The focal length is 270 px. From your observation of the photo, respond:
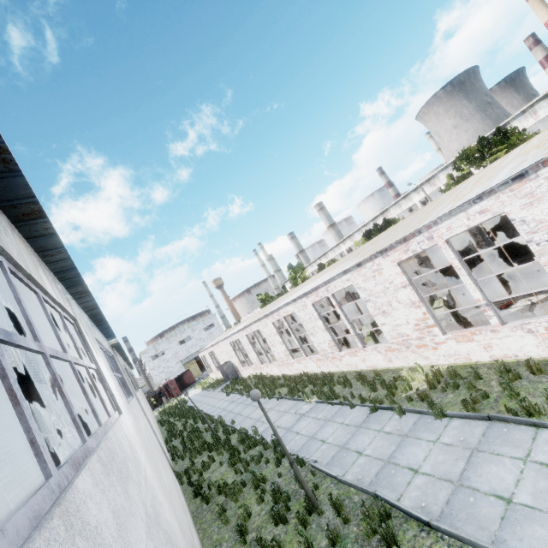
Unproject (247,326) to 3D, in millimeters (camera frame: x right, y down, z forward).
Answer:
(-2444, 4772, 24828)

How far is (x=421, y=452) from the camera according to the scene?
23.5 feet

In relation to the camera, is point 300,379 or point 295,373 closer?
point 300,379

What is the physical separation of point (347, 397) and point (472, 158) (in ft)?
66.1

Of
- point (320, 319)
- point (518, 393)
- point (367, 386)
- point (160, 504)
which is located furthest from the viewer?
point (320, 319)

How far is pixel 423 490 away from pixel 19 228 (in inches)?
360

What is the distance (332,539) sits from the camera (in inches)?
238

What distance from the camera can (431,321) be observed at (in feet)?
33.9

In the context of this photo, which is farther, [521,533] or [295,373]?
[295,373]

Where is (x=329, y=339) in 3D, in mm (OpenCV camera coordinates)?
(3187, 3780, 15812)

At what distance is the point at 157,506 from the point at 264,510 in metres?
6.07

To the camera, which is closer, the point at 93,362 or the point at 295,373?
the point at 93,362

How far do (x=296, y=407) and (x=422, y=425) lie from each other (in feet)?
25.4

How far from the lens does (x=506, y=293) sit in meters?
13.3

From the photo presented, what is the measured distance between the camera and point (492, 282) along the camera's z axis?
1573cm

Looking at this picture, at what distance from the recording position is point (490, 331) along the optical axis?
29.0ft

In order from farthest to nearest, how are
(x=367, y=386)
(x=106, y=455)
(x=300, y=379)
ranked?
(x=300, y=379) > (x=367, y=386) > (x=106, y=455)

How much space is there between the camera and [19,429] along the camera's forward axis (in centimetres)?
155

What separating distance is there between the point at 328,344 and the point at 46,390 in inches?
543

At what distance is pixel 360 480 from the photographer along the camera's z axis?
7406 millimetres

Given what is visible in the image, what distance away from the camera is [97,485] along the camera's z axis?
195 cm

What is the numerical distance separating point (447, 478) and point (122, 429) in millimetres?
6808

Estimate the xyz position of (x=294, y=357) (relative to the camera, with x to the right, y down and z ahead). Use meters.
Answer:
(1.50, 6.22, 20.41)
